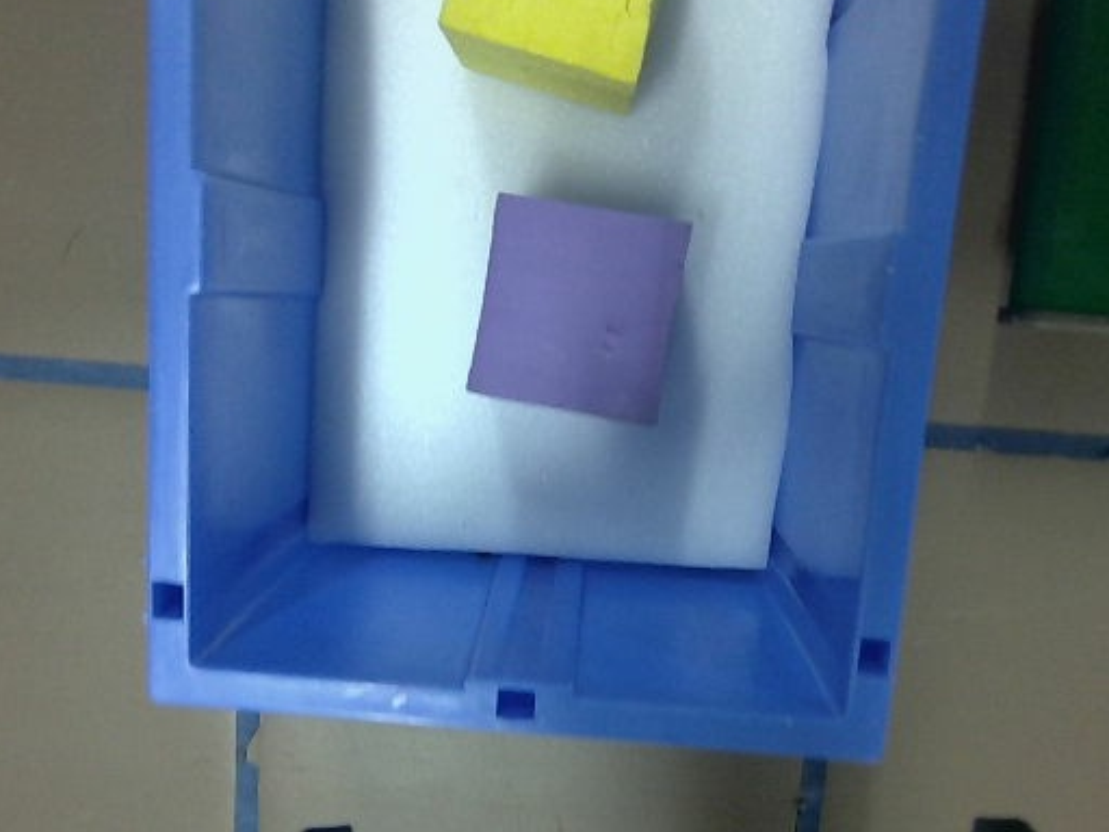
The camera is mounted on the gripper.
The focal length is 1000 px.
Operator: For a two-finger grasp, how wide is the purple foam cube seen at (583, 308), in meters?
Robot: Approximately 0.055 meters.
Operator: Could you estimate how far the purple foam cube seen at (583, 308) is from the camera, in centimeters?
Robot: Approximately 29.2 centimeters.
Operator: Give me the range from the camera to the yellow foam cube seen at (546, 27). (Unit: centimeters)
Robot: Approximately 27.8 centimeters.
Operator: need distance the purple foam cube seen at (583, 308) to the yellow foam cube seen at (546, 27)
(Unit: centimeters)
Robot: Approximately 7.8 centimeters.
